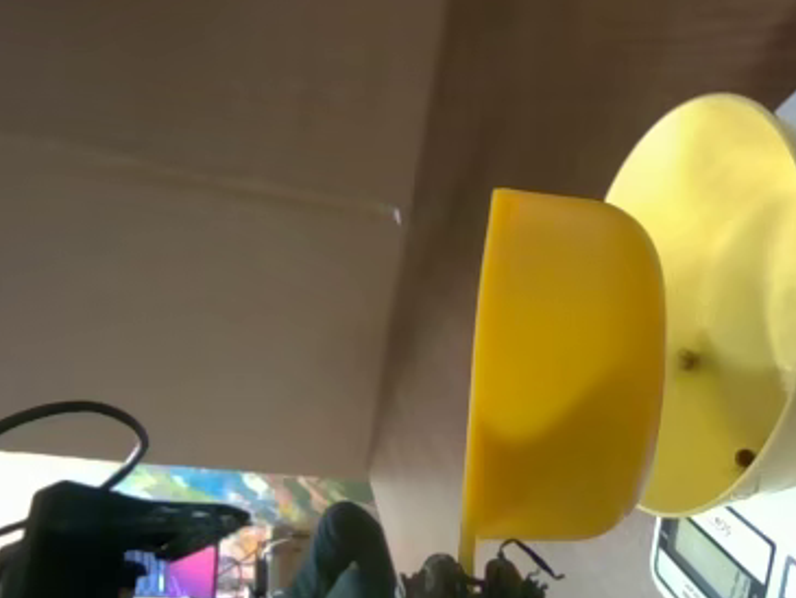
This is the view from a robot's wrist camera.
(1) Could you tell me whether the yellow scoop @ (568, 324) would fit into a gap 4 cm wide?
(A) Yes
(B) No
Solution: A
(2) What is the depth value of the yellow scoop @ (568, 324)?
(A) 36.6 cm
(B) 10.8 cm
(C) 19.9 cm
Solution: B
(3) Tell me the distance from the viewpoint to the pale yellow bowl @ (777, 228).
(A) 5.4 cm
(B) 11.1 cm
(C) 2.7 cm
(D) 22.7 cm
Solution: D
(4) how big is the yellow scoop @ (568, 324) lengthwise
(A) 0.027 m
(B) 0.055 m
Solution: B
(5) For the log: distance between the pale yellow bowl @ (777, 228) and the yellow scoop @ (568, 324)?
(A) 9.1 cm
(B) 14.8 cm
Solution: B
